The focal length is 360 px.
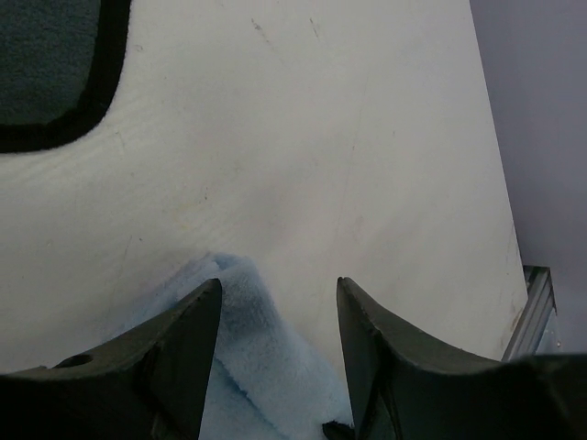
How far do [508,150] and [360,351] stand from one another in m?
0.45

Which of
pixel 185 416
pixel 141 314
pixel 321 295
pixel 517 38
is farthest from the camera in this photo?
pixel 517 38

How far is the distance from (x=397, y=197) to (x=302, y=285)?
0.368 feet

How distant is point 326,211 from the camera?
226mm

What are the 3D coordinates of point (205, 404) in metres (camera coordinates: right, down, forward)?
(-0.044, 0.086, 0.167)

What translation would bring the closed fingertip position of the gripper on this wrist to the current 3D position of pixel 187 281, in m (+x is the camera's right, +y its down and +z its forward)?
(-0.044, 0.003, 0.019)

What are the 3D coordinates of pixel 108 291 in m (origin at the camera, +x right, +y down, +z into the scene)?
(-0.078, 0.028, 0.145)

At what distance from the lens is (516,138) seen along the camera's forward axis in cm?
43.8

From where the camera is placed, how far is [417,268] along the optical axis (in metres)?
0.30

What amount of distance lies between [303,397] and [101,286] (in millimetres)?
116

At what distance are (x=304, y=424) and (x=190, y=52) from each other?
200 mm

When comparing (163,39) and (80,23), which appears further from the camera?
(163,39)

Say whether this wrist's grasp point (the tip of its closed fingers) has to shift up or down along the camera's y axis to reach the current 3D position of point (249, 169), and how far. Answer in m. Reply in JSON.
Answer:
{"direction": "up", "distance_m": 0.053}

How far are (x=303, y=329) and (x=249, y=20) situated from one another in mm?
175

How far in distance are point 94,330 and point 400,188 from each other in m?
0.22

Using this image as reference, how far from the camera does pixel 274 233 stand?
20.0 centimetres

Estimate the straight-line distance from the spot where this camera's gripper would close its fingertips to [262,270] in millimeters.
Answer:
49

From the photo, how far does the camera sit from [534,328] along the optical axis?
0.50 metres

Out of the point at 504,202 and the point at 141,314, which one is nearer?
the point at 141,314

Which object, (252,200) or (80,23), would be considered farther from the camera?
(252,200)

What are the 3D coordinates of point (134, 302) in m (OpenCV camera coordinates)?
(-0.071, 0.034, 0.152)

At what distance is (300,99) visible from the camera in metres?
0.21

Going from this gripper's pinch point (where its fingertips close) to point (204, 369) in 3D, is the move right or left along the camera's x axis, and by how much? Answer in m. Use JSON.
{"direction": "left", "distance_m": 0.023}

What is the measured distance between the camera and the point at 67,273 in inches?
5.32

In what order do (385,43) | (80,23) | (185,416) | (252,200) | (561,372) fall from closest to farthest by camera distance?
(561,372), (185,416), (80,23), (252,200), (385,43)

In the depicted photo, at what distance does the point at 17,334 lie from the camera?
0.414ft

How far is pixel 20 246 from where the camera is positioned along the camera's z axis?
12.6cm
